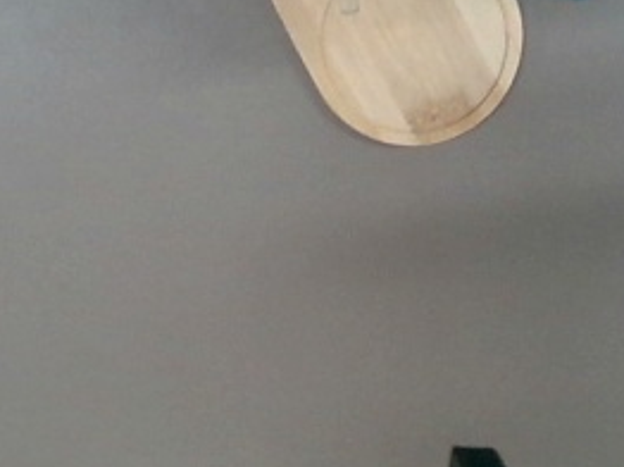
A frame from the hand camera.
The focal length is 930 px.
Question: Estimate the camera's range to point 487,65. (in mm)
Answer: 599

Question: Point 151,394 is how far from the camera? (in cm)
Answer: 64.8

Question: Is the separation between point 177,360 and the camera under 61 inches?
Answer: Yes

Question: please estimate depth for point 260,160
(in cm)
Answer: 61.6

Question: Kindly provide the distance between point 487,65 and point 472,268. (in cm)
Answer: 13.7

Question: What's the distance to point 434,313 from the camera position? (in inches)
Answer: 25.4

